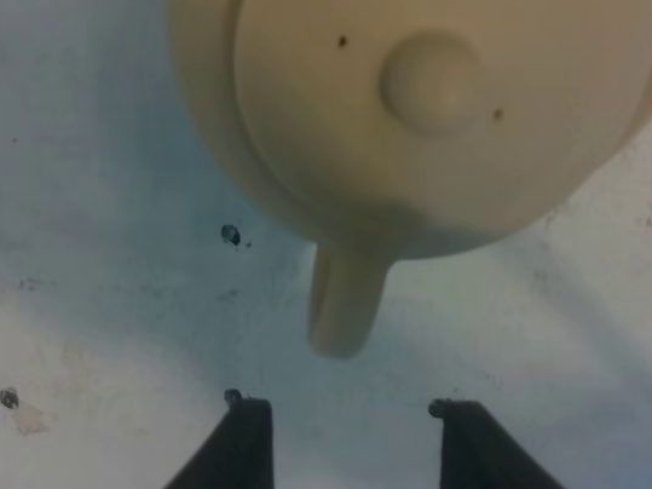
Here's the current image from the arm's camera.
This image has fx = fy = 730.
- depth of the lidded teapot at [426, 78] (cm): 10.1
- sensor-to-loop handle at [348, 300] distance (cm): 13.8
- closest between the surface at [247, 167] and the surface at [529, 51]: surface at [529, 51]
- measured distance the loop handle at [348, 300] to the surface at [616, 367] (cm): 11.1
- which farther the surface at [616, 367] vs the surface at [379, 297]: surface at [616, 367]
